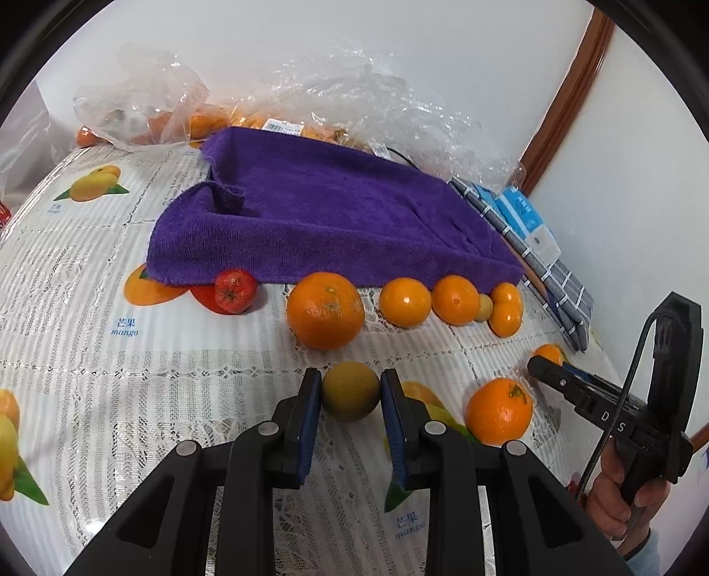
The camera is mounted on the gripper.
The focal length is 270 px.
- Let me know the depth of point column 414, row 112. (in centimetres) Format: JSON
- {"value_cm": 40.3}
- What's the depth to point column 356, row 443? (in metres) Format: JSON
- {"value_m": 0.118}
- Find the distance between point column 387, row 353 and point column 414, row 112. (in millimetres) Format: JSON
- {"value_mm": 471}
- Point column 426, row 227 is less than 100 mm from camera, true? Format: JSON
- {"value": false}
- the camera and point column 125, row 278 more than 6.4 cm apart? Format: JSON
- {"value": true}
